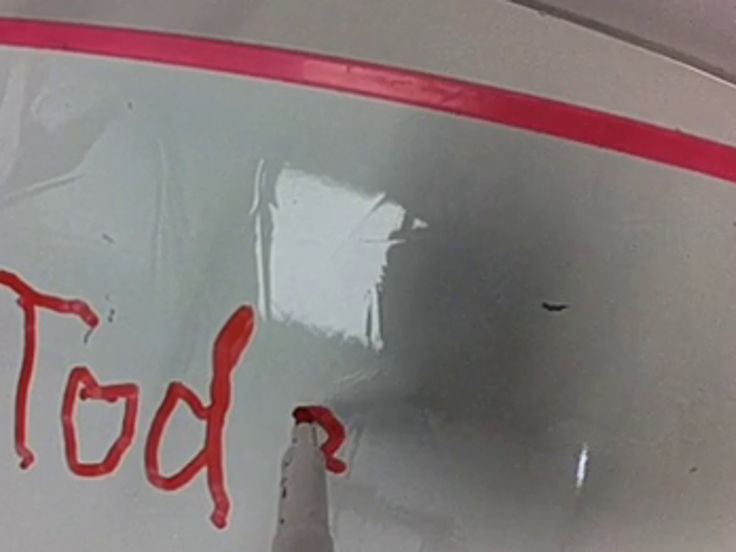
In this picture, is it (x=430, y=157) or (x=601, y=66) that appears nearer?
(x=430, y=157)

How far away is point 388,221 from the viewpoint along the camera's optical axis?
13.2cm

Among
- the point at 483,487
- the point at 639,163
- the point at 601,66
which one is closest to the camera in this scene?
the point at 639,163

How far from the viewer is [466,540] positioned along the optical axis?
0.146 meters

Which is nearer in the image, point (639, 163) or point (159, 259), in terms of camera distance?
point (639, 163)

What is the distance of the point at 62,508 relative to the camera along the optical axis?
166 millimetres

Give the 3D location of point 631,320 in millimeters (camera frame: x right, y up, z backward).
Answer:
(48, -8, -127)

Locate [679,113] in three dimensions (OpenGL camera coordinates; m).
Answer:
(0.192, 0.099, -0.411)

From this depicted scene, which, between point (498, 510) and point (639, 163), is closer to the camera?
point (639, 163)

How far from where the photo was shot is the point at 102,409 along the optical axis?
155 millimetres

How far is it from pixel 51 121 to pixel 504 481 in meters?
0.119

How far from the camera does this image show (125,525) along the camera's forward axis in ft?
0.534

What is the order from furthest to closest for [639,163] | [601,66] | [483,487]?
[601,66] > [483,487] > [639,163]

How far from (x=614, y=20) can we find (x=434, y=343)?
417 mm

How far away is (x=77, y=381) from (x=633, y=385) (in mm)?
119

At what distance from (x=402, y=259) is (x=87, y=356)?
2.91 inches

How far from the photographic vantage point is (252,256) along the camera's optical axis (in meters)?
0.139

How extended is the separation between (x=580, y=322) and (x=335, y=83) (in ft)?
0.203

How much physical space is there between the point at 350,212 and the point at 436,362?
0.033 meters

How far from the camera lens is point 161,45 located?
131 mm

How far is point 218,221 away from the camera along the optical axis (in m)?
0.138

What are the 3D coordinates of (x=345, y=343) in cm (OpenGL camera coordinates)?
(-0.4, -1.3, -14.0)

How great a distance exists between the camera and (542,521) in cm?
14.1
